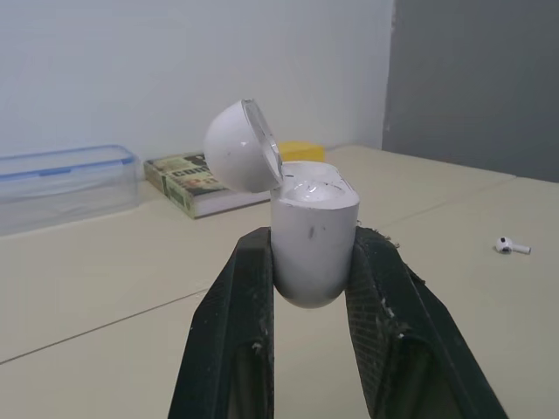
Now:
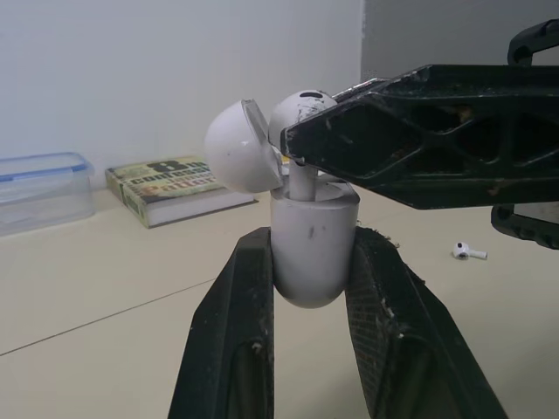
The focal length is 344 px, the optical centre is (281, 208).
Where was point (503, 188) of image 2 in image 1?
moved
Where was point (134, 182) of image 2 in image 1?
[175, 175]
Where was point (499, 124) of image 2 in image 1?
moved
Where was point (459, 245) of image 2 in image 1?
[502, 240]
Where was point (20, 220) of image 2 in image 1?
[74, 210]
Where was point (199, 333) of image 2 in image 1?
on the gripper
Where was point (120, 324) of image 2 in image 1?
[187, 308]
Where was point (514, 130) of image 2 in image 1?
moved
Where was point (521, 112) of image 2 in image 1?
moved
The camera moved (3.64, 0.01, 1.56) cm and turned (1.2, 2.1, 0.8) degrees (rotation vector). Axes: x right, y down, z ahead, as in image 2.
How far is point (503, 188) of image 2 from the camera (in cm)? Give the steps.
Match in image 1: it moved, so can't triangulate
Depth by eye ≈ 6.7 cm
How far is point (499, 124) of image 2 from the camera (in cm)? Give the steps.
Match in image 1: it moved, so can't triangulate
Depth by eye ≈ 6.2 cm
